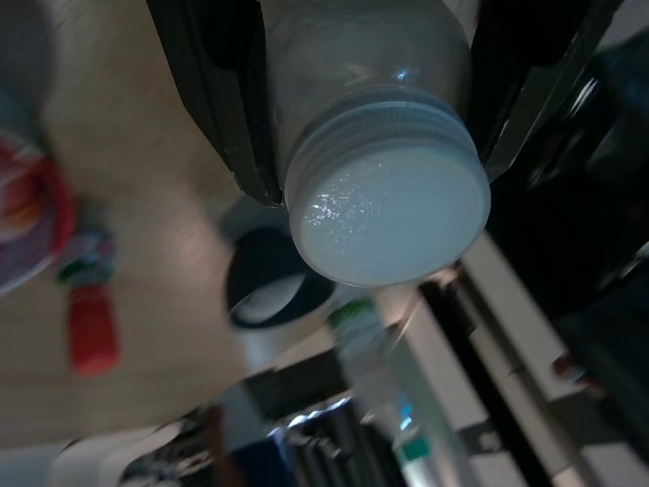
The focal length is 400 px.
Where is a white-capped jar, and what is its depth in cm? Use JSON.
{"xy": [381, 175], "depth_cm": 6.5}
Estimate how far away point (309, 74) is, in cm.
7.3
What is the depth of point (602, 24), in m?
0.061
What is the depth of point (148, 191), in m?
0.264
